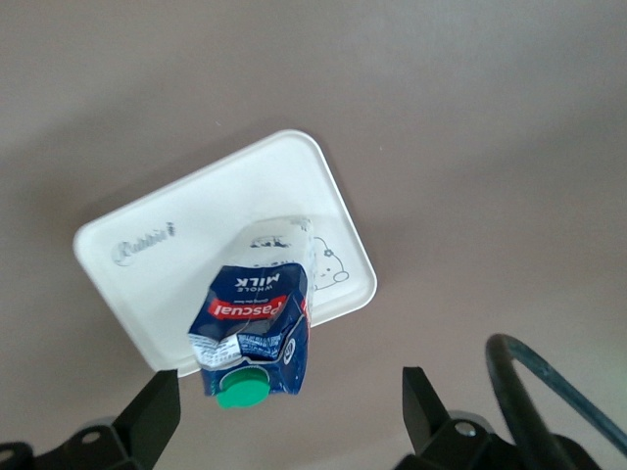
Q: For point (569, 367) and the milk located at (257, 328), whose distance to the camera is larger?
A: The farther one is point (569, 367).
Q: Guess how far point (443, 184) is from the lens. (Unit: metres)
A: Its depth is about 0.410 m.
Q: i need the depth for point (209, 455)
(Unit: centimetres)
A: 53.2 cm or so.
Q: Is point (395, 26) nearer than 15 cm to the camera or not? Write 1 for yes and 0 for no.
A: 0
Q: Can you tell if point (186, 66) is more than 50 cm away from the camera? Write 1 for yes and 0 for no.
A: 0
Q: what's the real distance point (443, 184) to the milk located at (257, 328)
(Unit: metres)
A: The distance is about 0.266 m.
